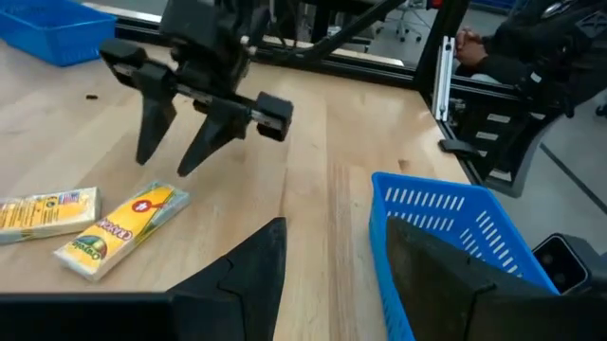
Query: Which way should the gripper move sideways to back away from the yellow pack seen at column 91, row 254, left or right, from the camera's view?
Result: right
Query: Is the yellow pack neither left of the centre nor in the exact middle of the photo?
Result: no
